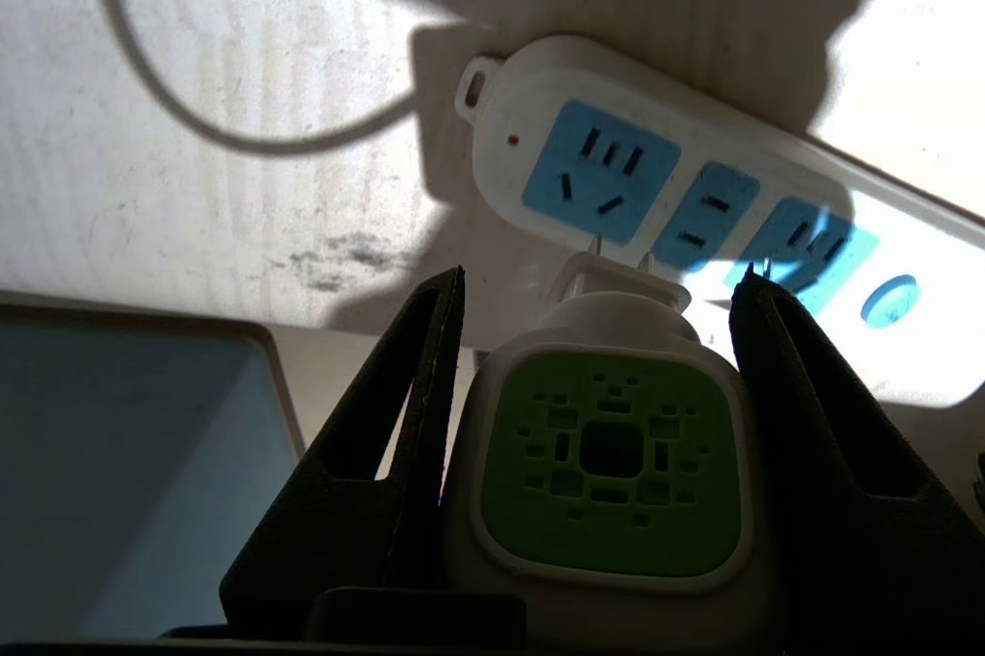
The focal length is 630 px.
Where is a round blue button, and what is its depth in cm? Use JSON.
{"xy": [890, 302], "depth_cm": 19.7}
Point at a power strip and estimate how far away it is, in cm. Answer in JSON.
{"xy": [617, 158], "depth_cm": 17.2}
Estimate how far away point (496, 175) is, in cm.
17.8
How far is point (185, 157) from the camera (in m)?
0.210
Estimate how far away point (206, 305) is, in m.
0.247
